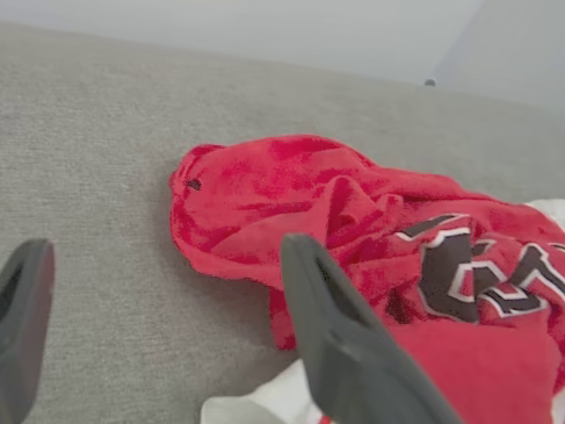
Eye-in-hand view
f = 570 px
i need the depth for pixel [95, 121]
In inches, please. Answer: About 10.8 inches.
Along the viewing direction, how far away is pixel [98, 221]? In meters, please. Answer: About 0.237 meters.
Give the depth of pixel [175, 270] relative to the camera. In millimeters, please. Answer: About 239 millimeters.
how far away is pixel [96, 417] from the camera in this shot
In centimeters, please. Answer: About 19.1 centimeters.
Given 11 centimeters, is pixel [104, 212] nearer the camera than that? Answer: No.
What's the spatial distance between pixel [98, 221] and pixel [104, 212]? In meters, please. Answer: About 0.006 meters.
